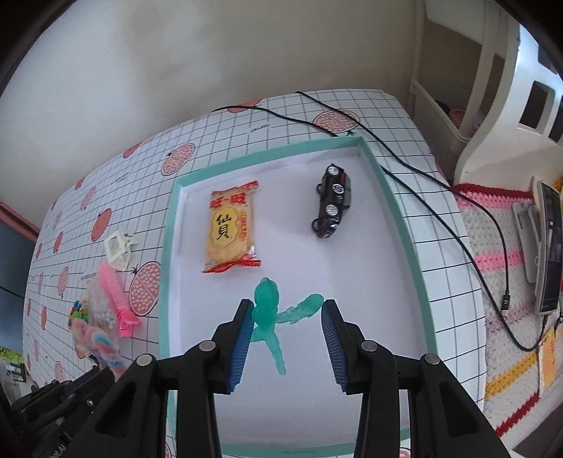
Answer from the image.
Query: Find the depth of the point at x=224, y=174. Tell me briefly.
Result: Estimated at 9.6 in.
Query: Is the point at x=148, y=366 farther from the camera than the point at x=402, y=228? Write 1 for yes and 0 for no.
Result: 0
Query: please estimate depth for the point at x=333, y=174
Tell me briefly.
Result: Depth: 7.4 in.
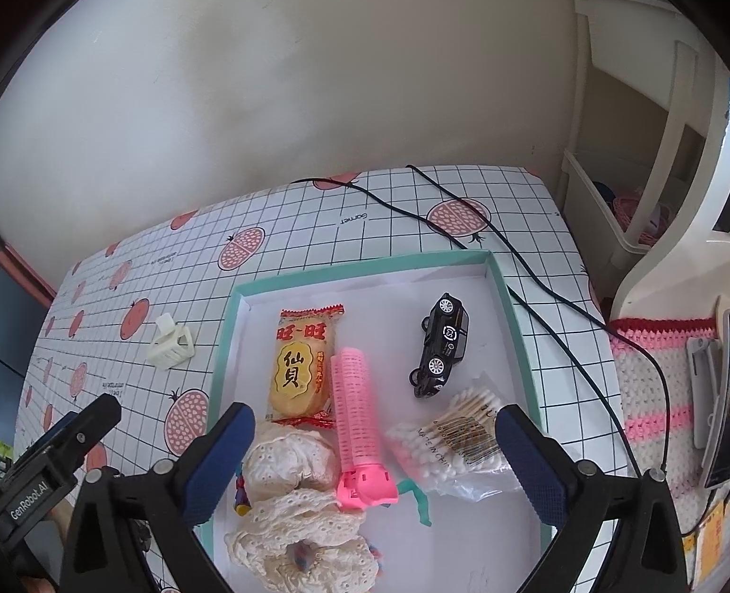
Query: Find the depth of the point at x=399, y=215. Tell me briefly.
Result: Estimated at 12.1 in.
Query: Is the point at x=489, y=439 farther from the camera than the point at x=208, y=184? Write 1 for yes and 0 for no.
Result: 0
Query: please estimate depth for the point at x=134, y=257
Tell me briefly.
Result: Depth: 16.9 in.
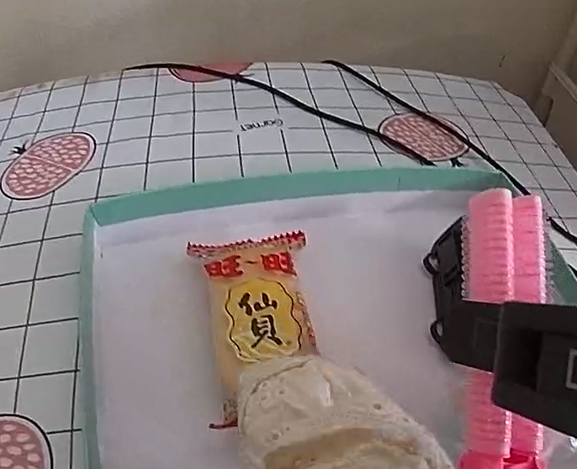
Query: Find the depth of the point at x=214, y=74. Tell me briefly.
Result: Estimated at 15.8 in.
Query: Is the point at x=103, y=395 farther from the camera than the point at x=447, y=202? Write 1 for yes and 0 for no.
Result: 0
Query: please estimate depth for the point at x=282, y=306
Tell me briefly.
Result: Depth: 8.2 in.
